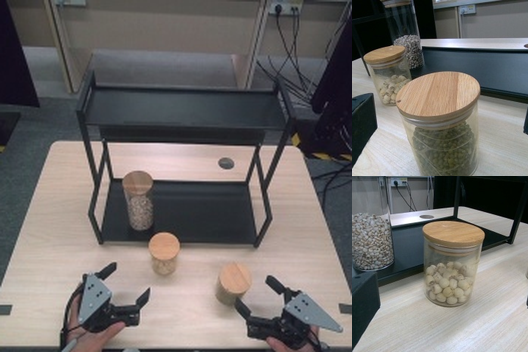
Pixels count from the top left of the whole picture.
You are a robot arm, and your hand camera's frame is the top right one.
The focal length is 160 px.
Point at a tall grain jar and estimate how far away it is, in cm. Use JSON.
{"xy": [405, 36], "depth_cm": 36.8}
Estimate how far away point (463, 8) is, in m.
1.863
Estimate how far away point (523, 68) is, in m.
0.331
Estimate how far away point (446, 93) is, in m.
0.137
